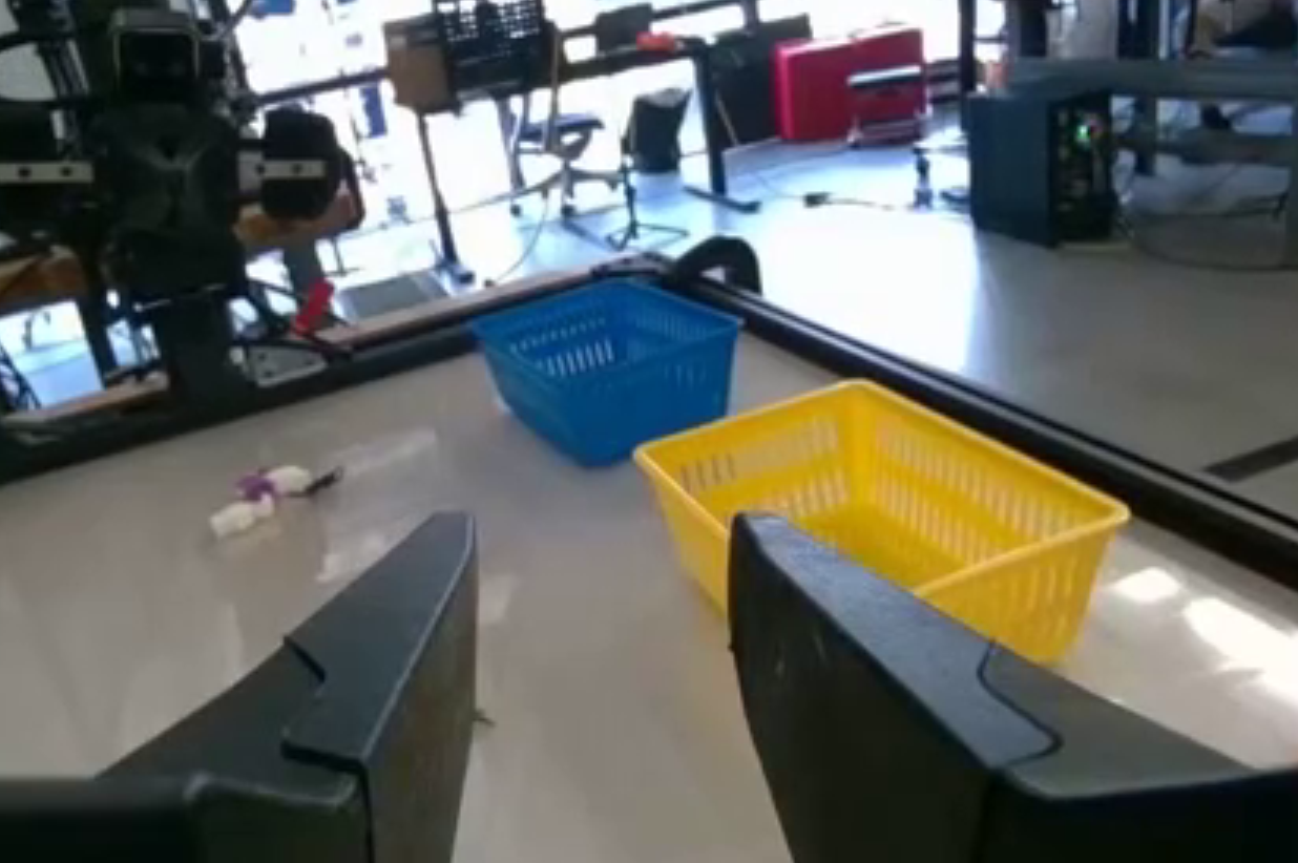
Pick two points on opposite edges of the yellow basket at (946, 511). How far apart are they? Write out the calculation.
True span: about 16.1 cm
Edges: (644, 471), (1107, 547)
Span in pixels = sqrt((1107 - 644)^2 + (547 - 471)^2) = 469 px
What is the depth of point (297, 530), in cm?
51.9
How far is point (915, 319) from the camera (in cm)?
289.2
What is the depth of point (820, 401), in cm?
43.9
